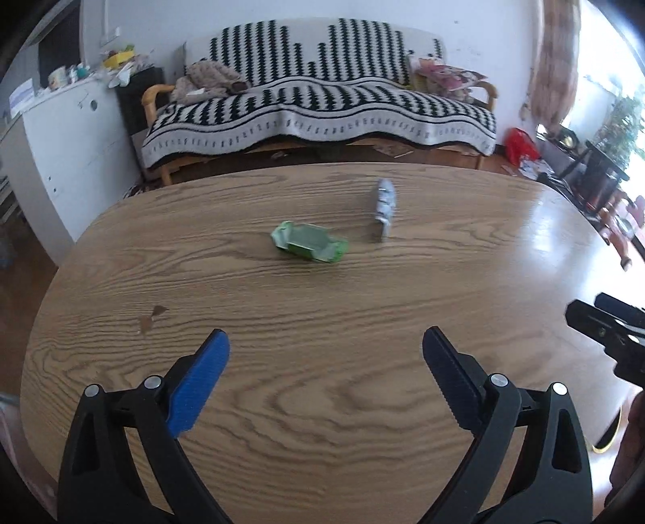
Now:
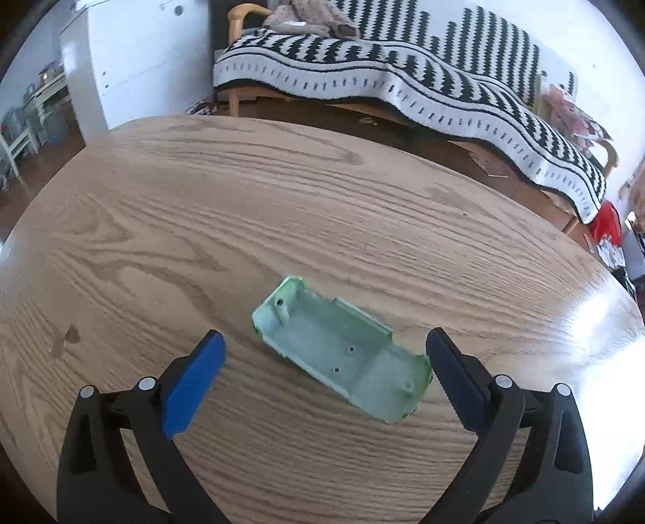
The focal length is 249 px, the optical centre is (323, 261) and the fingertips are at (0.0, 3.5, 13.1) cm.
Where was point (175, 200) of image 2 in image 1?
[191, 227]
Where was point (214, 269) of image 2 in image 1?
[236, 242]
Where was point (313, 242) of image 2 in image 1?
[285, 216]
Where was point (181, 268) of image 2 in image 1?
[220, 249]
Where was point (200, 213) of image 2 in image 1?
[215, 226]
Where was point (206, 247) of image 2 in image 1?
[227, 237]
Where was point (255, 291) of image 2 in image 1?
[263, 242]
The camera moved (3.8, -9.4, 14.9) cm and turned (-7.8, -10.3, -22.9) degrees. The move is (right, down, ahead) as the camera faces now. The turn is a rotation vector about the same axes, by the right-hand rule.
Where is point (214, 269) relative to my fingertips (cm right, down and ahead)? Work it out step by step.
In image 1: (236, 242)
Lens distortion: small
Corrected for the turn = (236, 242) rotated by (7.8, 10.3, 22.9) degrees = (301, 186)
Shift in x = 301 − 214 = 87 px
Pixels from centre = 301 − 323 = -22 px
Depth = (focal length × move right − pixels from centre × move ahead) ÷ shift = (249 × 3.8 − (-22) × 14.9) ÷ 87 = (946.2 − (-327.8)) ÷ 87 = 1274 ÷ 87 = 14.6 cm
Right of the camera ≈ -6.9 cm
Down from the camera ≈ 0.5 cm
Offset = (right, down, depth) − fingertips = (-6.9, 0.5, 14.6) − (0.0, 3.5, 13.1) = (-6.9, -3.0, 1.5) cm
Between the fingers? no
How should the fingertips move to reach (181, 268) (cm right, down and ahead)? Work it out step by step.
In image 1: (220, 249)
Lens distortion: noticeable, but triangulation still works here
Corrected for the turn = (220, 249) rotated by (7.8, 10.3, 22.9) degrees = (285, 187)
Shift in x = 285 − 181 = 104 px
Pixels from centre = 285 − 323 = -38 px
Depth = (focal length × move right − pixels from centre × move ahead) ÷ shift = (249 × 3.8 − (-38) × 14.9) ÷ 104 = (946.2 − (-566.2)) ÷ 104 = 1512.4 ÷ 104 = 14.5 cm
Right of the camera ≈ -9.4 cm
Down from the camera ≈ 0.5 cm
Offset = (right, down, depth) − fingertips = (-9.4, 0.5, 14.5) − (0.0, 3.5, 13.1) = (-9.4, -3.0, 1.4) cm
Between the fingers? no
